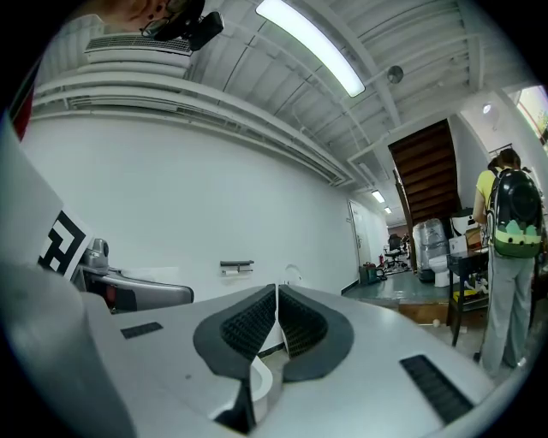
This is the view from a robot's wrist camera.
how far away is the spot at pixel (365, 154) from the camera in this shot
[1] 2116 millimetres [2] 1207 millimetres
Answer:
1
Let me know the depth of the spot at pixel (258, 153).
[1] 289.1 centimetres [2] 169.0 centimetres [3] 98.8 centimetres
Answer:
2
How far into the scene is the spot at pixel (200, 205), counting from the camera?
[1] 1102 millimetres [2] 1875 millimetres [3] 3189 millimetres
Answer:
1
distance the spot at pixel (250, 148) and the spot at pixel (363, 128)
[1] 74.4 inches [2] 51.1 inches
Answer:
1
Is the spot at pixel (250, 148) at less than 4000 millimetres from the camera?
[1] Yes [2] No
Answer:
1
